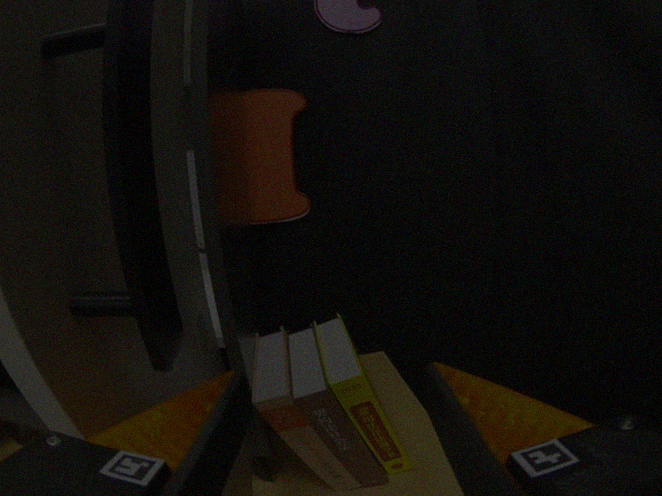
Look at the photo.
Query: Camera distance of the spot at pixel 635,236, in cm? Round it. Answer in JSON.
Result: {"value_cm": 54}
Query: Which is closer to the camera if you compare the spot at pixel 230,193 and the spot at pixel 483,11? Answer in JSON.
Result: {"value": "spot at pixel 230,193"}
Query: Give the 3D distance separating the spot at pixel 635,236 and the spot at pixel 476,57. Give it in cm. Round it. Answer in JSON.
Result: {"value_cm": 59}
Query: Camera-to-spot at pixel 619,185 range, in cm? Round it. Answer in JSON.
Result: {"value_cm": 56}
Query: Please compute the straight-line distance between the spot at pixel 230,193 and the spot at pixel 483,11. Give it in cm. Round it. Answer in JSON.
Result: {"value_cm": 91}
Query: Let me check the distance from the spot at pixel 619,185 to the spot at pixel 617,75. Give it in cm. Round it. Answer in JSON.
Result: {"value_cm": 25}
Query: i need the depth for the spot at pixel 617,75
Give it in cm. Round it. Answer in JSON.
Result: {"value_cm": 49}
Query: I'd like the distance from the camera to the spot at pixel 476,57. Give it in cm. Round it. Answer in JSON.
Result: {"value_cm": 74}
